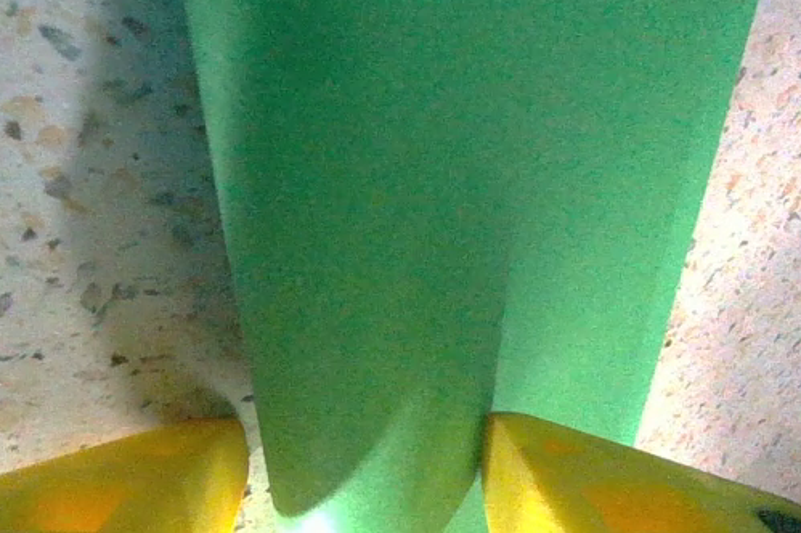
Which way should you move, and how far in each direction, so you point directly at the sheet seen at 475,71?
0.5 inches right and 2.2 inches up.
Range to the sheet seen at 475,71?
2.8 inches.
